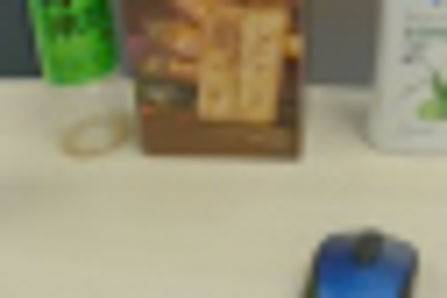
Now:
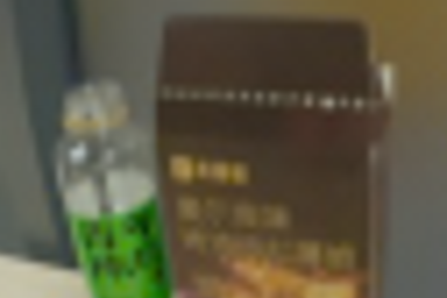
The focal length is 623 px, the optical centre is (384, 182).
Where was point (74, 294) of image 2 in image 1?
[17, 98]
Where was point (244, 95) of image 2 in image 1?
out of view
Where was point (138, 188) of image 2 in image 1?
out of view
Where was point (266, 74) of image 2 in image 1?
out of view
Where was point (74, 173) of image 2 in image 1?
out of view
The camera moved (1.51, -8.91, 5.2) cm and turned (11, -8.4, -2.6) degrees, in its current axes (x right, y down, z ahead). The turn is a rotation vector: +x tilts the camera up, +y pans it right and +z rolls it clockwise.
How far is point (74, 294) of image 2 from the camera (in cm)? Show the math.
In image 1: (17, 98)
Lens distortion: too large to triangulate
Depth by eye ≈ 50.0 cm
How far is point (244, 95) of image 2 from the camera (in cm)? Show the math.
In image 1: out of view, so can't triangulate
Depth by eye ≈ 29.9 cm
